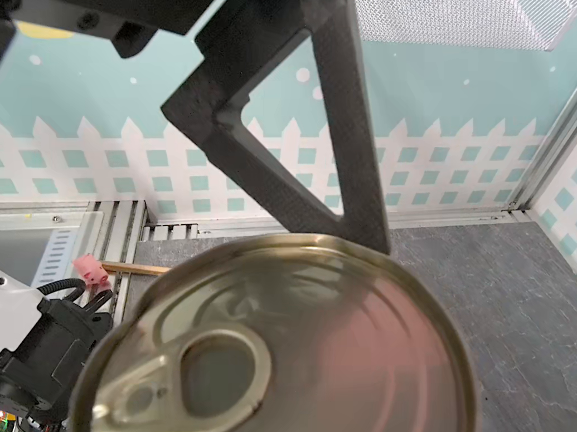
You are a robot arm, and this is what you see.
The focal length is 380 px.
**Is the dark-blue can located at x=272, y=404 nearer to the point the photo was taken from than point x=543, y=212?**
Yes.

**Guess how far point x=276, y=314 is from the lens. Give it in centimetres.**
Approximately 8.0 centimetres.

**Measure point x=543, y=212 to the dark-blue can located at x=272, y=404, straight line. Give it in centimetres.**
Approximately 82.3 centimetres.

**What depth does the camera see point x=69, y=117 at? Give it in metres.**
Approximately 0.535 metres.

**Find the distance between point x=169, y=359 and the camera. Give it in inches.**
Approximately 2.8 inches.

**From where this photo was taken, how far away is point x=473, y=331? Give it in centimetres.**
Approximately 52.2 centimetres.

